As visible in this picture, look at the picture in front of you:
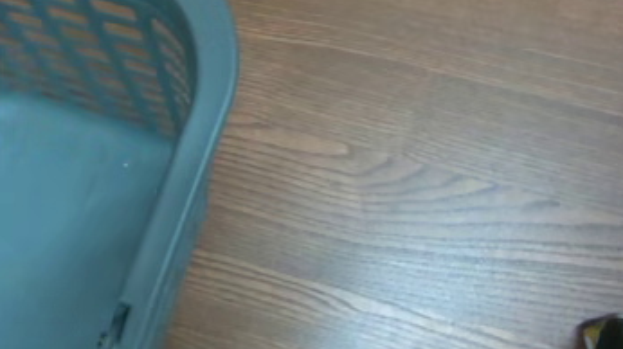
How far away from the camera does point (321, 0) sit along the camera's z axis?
554 millimetres

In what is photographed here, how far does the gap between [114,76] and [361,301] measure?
0.880 feet

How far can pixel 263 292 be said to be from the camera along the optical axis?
49.6 centimetres

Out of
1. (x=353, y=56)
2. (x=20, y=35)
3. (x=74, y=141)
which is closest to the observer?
(x=20, y=35)

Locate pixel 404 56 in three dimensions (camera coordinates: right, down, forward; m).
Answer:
(0.085, -0.110, 0.544)

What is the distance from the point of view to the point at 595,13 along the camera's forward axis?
22.01 inches

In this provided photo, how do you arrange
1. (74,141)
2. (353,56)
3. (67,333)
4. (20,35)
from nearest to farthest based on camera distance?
(20,35)
(67,333)
(74,141)
(353,56)

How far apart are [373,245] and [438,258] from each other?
55mm

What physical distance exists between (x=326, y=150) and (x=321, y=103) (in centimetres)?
4.4

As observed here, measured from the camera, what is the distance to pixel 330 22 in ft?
1.801

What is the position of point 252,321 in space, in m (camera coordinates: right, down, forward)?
(-0.049, 0.121, 0.490)

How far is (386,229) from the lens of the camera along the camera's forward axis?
510mm

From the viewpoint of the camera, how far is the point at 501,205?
1.698ft

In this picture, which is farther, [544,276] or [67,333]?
[544,276]

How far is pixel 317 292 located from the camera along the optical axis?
0.497m

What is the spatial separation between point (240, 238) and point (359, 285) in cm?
10.8

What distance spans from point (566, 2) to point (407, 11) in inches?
5.94

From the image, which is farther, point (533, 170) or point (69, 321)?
point (533, 170)

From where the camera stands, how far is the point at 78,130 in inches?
19.86

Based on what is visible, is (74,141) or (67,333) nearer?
(67,333)

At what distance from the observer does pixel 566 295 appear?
504 millimetres

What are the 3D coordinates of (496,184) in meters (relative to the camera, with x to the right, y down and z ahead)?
(0.160, 0.008, 0.522)

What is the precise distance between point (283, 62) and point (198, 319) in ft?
0.789
